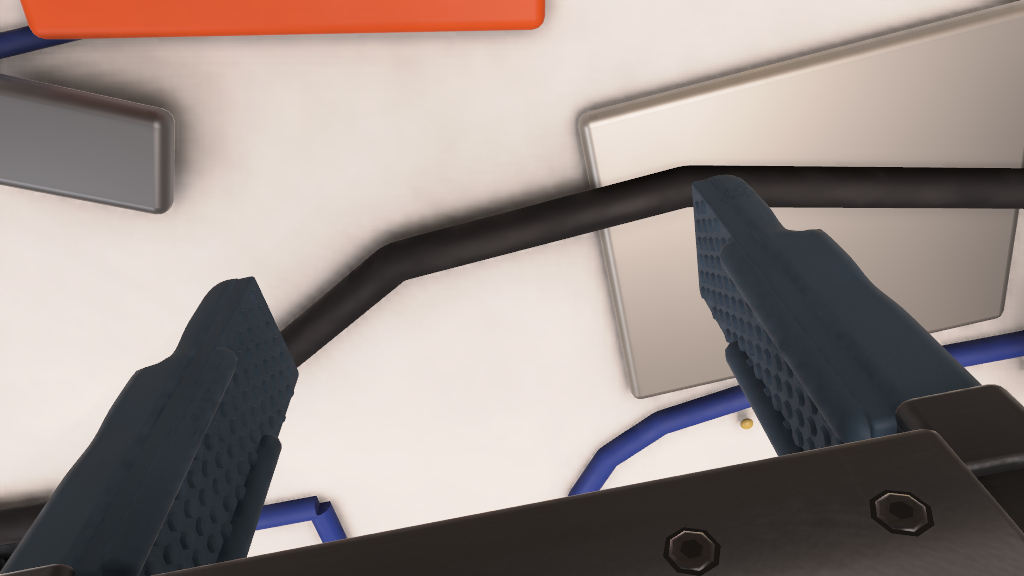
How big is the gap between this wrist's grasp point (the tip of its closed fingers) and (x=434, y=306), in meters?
0.233

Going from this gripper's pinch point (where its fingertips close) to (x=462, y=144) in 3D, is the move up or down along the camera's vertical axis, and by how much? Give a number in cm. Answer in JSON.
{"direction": "up", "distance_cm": 6.9}

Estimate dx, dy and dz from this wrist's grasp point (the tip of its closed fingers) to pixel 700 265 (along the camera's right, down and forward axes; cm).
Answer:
(4.7, -0.4, -0.6)

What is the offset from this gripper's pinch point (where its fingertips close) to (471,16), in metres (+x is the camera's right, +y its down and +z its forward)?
(-0.011, -0.116, 0.143)

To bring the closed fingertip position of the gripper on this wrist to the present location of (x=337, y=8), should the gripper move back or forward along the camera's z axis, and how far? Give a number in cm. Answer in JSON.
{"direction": "forward", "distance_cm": 13.8}

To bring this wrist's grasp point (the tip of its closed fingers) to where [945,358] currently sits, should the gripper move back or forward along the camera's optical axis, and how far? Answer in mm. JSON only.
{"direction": "back", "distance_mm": 68}

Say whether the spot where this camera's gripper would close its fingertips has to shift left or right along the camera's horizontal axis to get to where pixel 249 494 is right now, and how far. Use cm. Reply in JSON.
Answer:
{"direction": "left", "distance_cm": 4.1}

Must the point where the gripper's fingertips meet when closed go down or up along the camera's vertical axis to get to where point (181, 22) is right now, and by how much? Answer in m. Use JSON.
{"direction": "up", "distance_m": 0.111}

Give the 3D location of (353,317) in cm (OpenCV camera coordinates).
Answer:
(-8.3, 1.5, 35.8)

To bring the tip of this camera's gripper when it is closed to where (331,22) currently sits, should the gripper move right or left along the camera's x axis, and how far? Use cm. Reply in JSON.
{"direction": "left", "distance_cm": 7.1}

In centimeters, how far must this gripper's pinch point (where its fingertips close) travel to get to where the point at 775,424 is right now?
6.8

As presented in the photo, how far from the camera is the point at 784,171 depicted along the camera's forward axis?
33.7cm

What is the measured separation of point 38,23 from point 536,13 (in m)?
0.209

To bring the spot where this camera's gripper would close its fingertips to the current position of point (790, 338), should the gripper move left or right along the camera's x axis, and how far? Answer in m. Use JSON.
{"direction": "right", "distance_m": 0.045}

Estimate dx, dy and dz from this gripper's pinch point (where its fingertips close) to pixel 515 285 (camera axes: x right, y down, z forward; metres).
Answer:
(0.008, 0.000, 0.226)

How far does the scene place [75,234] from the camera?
34.8 centimetres

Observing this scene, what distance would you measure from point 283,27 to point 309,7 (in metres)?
0.015

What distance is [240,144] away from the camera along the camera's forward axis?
0.330m

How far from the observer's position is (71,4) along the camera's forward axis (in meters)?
0.284
